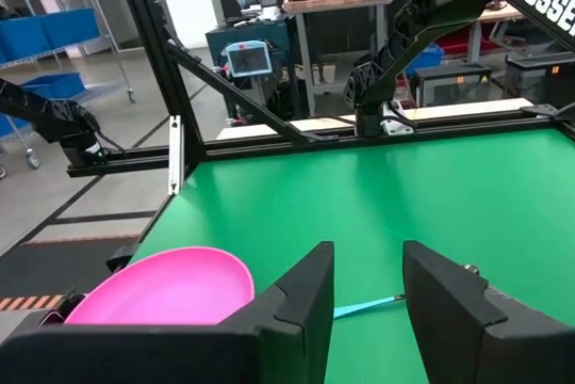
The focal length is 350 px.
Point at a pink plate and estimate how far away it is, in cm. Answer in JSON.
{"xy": [189, 286], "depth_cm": 40.8}
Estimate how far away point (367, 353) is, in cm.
32.3
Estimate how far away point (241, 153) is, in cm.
70.1
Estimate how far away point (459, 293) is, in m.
0.071
